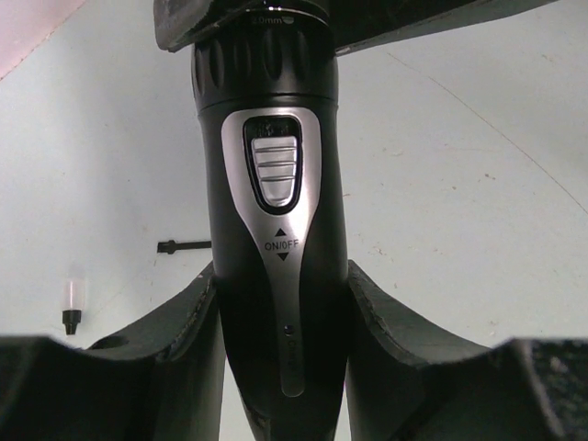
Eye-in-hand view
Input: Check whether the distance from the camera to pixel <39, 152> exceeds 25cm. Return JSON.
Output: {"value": true}
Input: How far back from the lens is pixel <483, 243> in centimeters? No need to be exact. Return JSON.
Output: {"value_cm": 29}
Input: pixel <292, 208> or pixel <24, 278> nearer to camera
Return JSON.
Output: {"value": "pixel <292, 208>"}
